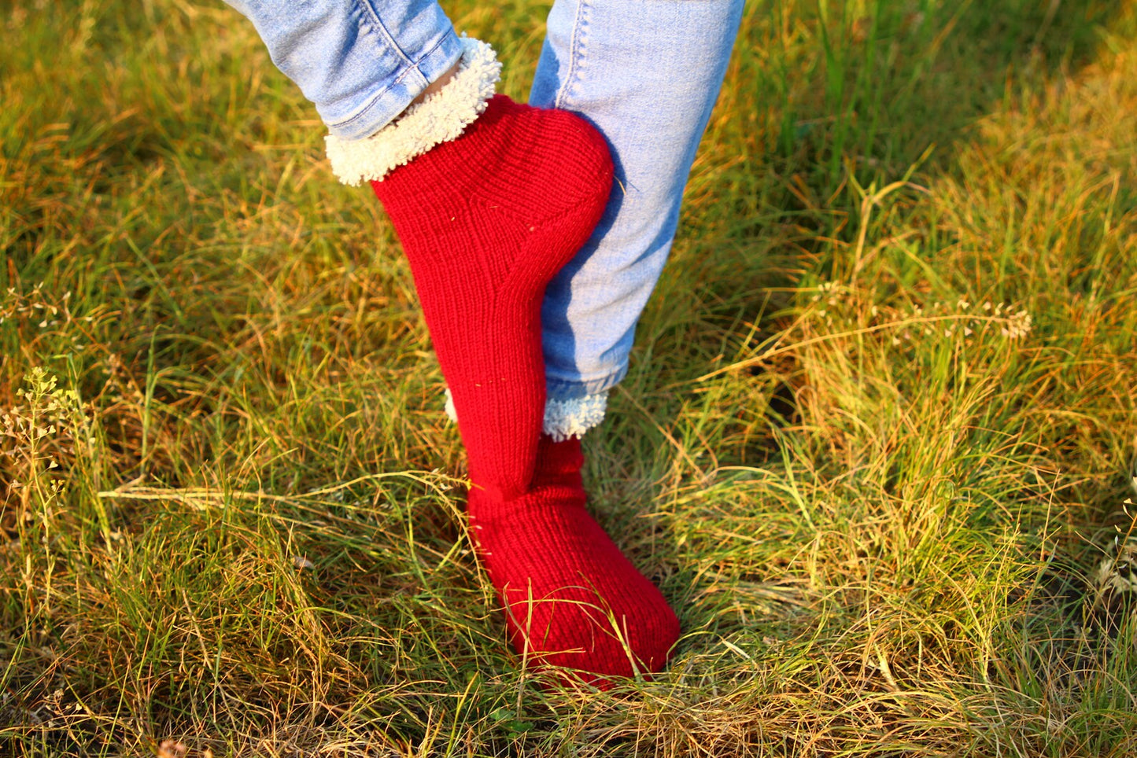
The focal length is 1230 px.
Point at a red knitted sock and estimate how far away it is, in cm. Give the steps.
Pixel: (485, 244)
Edge pixels: (467, 40), (508, 497)
Size in the image = sqrt((508 - 467)^2 + (497 - 40)^2) = 459 px
Actual size: about 32.0 cm
Distance = focal length * actual size / size in the image = 1230 * 32.0 / 459 = 85.8 cm
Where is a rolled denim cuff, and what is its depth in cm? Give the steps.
Pixel: (393, 92)
Edge pixels: (334, 134), (460, 45)
Size in the image = sqrt((460 - 334)^2 + (134 - 45)^2) = 154 px
Actual size: about 9.9 cm
Distance = focal length * actual size / size in the image = 1230 * 9.9 / 154 = 79.1 cm
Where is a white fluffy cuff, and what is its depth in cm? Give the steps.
Pixel: (419, 122)
Edge pixels: (340, 178), (500, 65)
Size in the image = sqrt((500 - 340)^2 + (178 - 65)^2) = 196 px
Actual size: about 12.9 cm
Distance = focal length * actual size / size in the image = 1230 * 12.9 / 196 = 81.0 cm
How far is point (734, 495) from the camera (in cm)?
103.5
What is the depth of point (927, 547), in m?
0.931
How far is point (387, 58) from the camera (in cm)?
77.3
